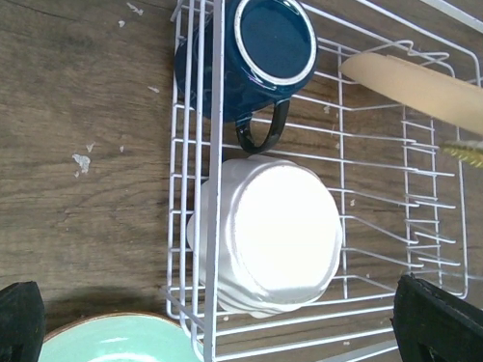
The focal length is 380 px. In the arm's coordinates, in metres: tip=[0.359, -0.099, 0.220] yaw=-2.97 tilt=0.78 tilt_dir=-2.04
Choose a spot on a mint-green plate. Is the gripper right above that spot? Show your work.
Mint-green plate: pixel (120, 352)
Spot straight below the gripper: (71, 254)
Error right in the image ≈ 0.035 m
Error up in the image ≈ -0.069 m
Image right, in the arm's axes = (cos(yaw), sin(yaw)) = (cos(-2.97), sin(-2.97)) = (-0.985, -0.171)
Image up, in the arm's axes = (-sin(yaw), cos(yaw)) = (0.171, -0.985)
Move = error right * image right + error up * image up = 0.035 * (-0.985, -0.171) + (-0.069) * (0.171, -0.985) = (-0.046, 0.062) m
Target = tip + move = (0.359, -0.099) + (-0.046, 0.062) = (0.313, -0.037) m
Distance to move = sqrt((-0.046)^2 + 0.062^2) = 0.077 m
Lined up (within 0.02 m)? 0.077 >= 0.02, so no
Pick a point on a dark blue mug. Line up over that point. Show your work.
Dark blue mug: pixel (271, 39)
Spot straight below the gripper: (71, 254)
Error right in the image ≈ 0.109 m
Error up in the image ≈ 0.150 m
Image right, in the arm's axes = (cos(yaw), sin(yaw)) = (cos(-2.97), sin(-2.97)) = (-0.985, -0.171)
Image up, in the arm's axes = (-sin(yaw), cos(yaw)) = (0.171, -0.985)
Move = error right * image right + error up * image up = 0.109 * (-0.985, -0.171) + 0.150 * (0.171, -0.985) = (-0.082, -0.166) m
Target = tip + move = (0.359, -0.099) + (-0.082, -0.166) = (0.277, -0.265) m
Distance to move = sqrt((-0.082)^2 + (-0.166)^2) = 0.185 m
Lined up to begin with (within 0.02 m)? 0.185 >= 0.02, so no
